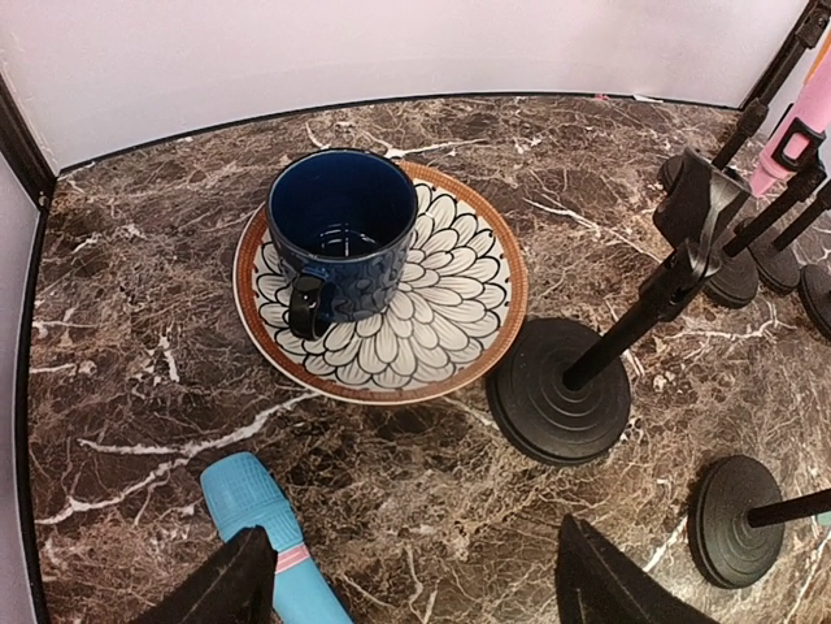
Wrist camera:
Query: Taking the blue cup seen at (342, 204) as zero, is the gripper's sideways error toward the camera's right or left?
Result: right
Query: After mirroring the image top-to-bottom, on which side of the gripper, right or left, would the blue cup sit?
Result: left
Query: Hit the stand seen at (740, 514) sideways toward the nearest side edge of the frame. Which way is that, right or left?
Result: right
